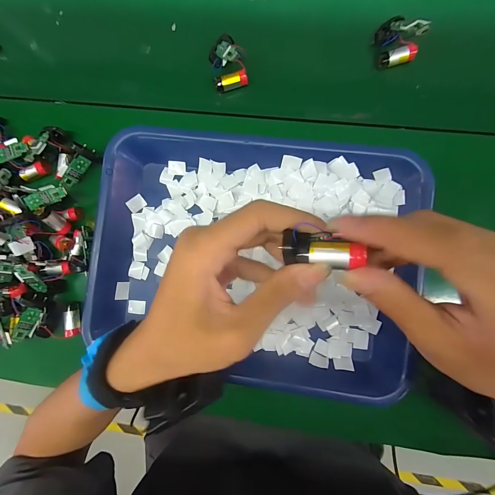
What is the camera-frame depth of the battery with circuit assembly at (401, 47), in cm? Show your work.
Edge pixels: (375, 31), (427, 31)
Real size parallel to the image plane ≈ 5.4 cm
Size in the image = 427 - 375 = 52 px
Focal length ≈ 270 px
Distance = focal length · real size / size in the image = 270 · 5.4 / 52 = 28.0 cm
